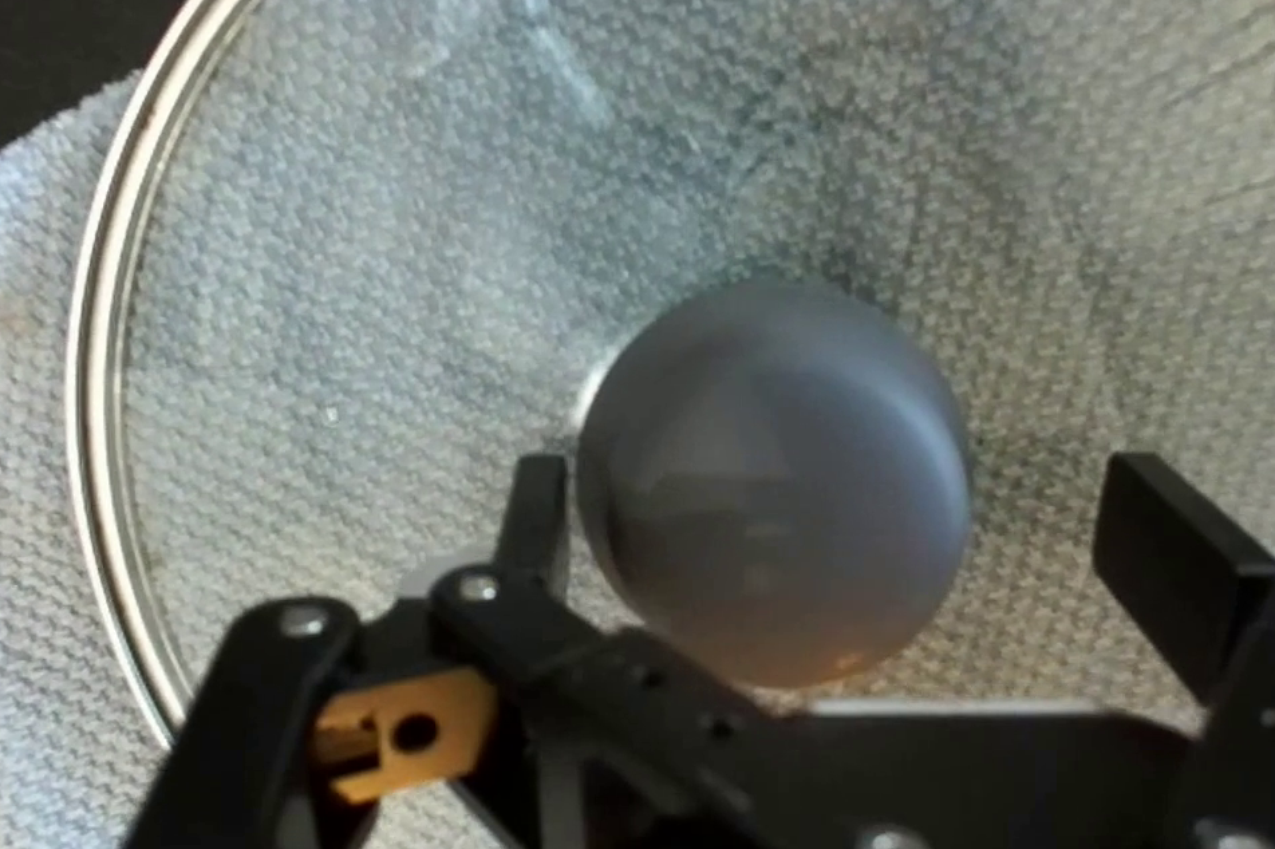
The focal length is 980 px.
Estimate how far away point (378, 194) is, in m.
0.189
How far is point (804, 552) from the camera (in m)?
0.138
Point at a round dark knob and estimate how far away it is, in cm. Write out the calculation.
Location: (772, 441)
Opposite edges: (636, 338), (923, 625)
Apparent span = sqrt((923 - 636)^2 + (625 - 338)^2) = 406 px
Actual span ≈ 6.0 cm
Depth = focal length * actual span / apparent span = 980 * 6.0 / 406 = 14.5 cm
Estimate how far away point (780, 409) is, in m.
0.137
